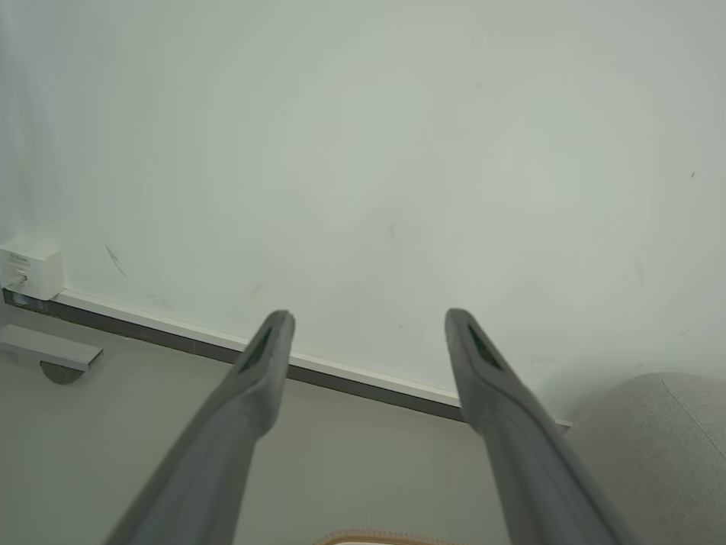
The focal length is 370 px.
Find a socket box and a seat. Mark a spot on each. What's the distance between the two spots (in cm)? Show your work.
Socket box: at (29, 268), depth ≈ 64.1 cm
Seat: at (711, 443), depth ≈ 45.3 cm
Offset in the image plane ≈ 106.5 cm
Depth offset = 64.1 - 45.3 = 18.8 cm
Distance = √(offset in the image plane² + depth offset²) = √(106.5² + 18.8²) = 108.1 cm
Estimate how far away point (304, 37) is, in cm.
49.3
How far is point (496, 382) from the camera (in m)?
0.078
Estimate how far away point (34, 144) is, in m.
0.581
